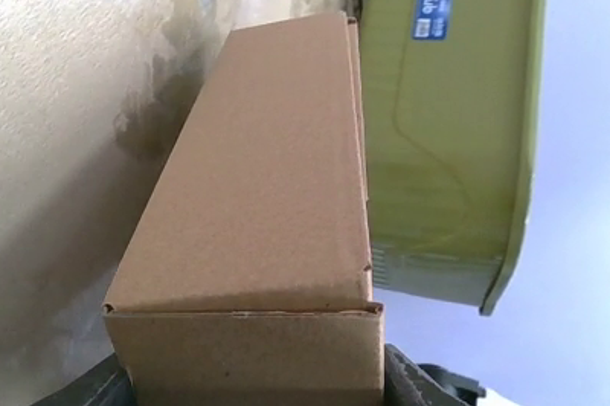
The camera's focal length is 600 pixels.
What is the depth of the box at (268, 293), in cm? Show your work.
Physical size: about 4.7 cm
Edges: (109, 293), (369, 293)
Size in the image = 369 - 109 = 260 px
Depth = focal length * physical size / size in the image = 600 * 4.7 / 260 = 10.8 cm
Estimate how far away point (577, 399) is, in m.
0.82
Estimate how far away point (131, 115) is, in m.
0.21
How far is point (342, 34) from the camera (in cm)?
21.6
